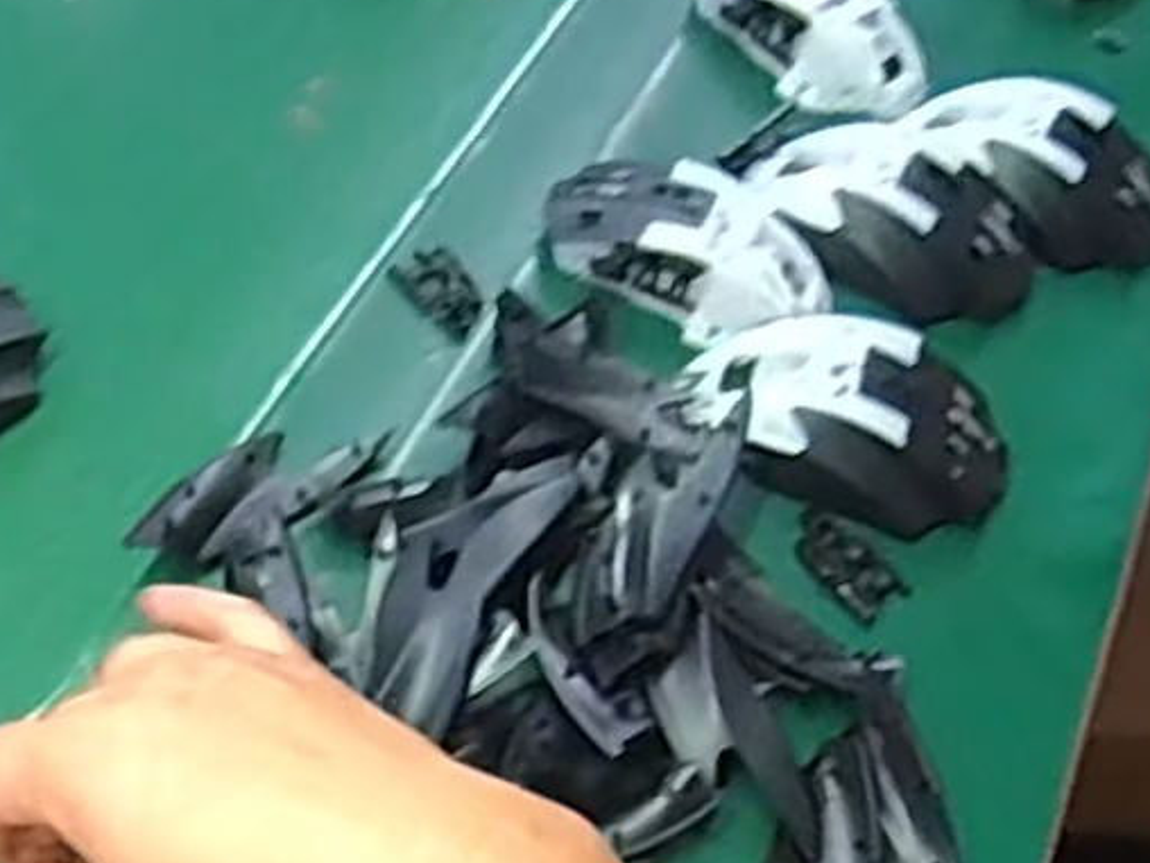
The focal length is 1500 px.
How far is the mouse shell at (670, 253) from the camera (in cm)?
60.0
